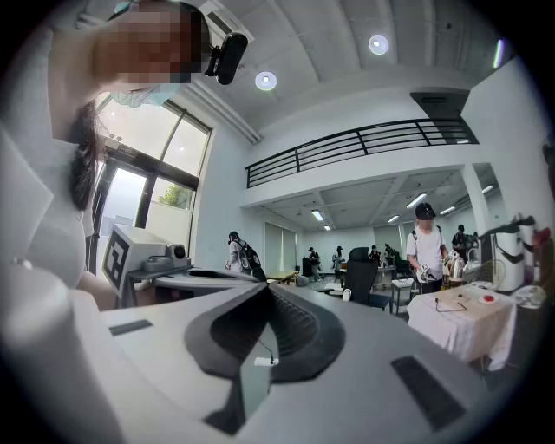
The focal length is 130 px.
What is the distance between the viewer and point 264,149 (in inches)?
142.60

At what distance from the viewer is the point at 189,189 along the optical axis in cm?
264.2

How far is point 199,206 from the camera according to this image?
8.234ft

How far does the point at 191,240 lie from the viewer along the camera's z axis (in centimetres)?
242.9

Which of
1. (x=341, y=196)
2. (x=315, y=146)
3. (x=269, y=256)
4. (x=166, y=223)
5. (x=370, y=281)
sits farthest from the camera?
(x=269, y=256)

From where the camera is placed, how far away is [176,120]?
7.394 ft

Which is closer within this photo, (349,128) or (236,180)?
(349,128)

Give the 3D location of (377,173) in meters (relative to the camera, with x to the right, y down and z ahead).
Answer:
(1.870, -0.875, 1.925)

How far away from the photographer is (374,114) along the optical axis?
220.5 cm

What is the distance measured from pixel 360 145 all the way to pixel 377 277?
150.95 inches

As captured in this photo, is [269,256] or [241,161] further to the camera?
[269,256]

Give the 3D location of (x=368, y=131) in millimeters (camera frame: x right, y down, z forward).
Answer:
(2160, -2051, 2243)

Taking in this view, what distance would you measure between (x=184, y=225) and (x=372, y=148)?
435.6cm

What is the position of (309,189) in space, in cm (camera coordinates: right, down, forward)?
(72.1, -65.8, 260.6)

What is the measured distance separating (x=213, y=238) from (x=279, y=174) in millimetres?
2226

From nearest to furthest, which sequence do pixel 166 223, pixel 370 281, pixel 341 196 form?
pixel 370 281 < pixel 166 223 < pixel 341 196

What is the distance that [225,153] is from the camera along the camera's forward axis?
3170 mm

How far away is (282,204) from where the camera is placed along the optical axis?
402.0 cm

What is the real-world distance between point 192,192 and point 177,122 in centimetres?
181.6

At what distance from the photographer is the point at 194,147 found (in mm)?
2796

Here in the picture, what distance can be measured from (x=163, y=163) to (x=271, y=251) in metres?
4.32

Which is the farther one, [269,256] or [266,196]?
[269,256]

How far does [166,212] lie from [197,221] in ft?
2.24
